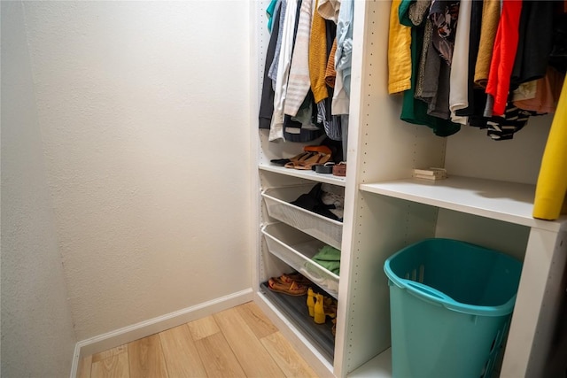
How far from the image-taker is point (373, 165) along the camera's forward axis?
2.82 feet

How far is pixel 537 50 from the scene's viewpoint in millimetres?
516

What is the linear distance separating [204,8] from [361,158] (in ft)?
3.36

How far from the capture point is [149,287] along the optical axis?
4.14 feet

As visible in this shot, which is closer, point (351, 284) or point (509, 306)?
point (509, 306)

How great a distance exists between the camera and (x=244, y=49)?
4.33 feet

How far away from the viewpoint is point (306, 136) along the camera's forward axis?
1.35 metres

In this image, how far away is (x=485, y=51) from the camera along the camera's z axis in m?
0.59

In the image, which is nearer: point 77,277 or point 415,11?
point 415,11

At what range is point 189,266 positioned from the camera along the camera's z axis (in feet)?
4.42

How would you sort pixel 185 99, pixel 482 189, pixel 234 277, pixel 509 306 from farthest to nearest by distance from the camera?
1. pixel 234 277
2. pixel 185 99
3. pixel 482 189
4. pixel 509 306

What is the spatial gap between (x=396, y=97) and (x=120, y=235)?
127 cm

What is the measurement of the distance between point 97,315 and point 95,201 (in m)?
0.53

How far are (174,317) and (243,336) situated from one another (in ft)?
1.24

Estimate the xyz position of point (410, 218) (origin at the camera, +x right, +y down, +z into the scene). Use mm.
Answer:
(510, 117, 1024)

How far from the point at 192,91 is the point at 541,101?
124 centimetres

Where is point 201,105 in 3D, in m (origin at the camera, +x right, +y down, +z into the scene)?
(-0.40, -0.41, 1.25)

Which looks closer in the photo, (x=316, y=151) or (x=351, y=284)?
(x=351, y=284)

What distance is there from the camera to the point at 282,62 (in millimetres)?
1104

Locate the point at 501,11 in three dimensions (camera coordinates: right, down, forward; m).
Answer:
(0.46, -0.37, 0.54)

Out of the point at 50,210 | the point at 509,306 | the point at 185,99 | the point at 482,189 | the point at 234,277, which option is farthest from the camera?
the point at 234,277

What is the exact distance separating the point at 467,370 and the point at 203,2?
1685mm

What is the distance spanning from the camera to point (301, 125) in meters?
1.19
